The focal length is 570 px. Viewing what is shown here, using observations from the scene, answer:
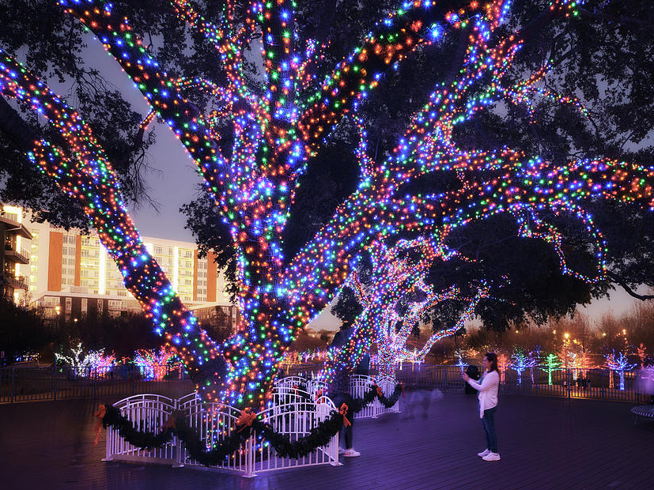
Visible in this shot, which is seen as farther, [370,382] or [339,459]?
[370,382]

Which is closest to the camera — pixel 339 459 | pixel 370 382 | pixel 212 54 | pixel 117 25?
pixel 117 25

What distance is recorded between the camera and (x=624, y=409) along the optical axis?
1711 centimetres

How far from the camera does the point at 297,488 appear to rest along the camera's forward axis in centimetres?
726

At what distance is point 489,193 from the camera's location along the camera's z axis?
8.40m

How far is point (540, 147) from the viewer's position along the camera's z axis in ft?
47.3

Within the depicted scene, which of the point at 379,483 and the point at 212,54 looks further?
the point at 212,54

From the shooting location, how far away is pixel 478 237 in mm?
17259

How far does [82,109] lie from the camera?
1291cm

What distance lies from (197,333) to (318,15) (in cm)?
685

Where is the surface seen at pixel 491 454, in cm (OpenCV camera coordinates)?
(262, 333, 911)

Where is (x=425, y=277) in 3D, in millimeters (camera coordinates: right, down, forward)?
(3525, 1176, 20500)

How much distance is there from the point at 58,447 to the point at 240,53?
25.6 ft

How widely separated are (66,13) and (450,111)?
8703 mm

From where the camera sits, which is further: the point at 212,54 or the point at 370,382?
the point at 370,382

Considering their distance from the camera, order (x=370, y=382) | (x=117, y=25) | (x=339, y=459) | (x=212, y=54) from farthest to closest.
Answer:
(x=370, y=382) > (x=212, y=54) > (x=339, y=459) > (x=117, y=25)

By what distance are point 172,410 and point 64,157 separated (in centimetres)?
424

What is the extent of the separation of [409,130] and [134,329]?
38441 mm

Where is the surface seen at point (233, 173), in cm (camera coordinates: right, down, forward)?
(-140, -108, 862)

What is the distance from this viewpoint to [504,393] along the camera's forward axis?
24.3 m

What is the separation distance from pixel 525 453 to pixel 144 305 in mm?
6753

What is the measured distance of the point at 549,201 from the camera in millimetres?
8680

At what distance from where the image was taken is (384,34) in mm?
6950
